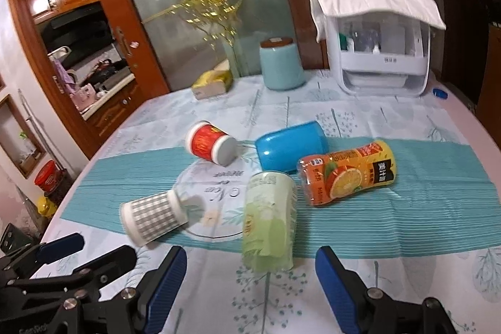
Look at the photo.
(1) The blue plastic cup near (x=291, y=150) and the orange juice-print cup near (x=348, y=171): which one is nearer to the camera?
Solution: The orange juice-print cup.
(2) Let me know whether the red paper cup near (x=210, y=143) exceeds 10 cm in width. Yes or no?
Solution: No.
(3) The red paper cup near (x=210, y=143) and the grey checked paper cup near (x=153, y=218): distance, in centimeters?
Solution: Around 15.4 cm.
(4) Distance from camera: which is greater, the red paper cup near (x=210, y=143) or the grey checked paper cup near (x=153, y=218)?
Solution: The red paper cup.
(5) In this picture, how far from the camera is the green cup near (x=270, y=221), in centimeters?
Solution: Around 22.0 cm.
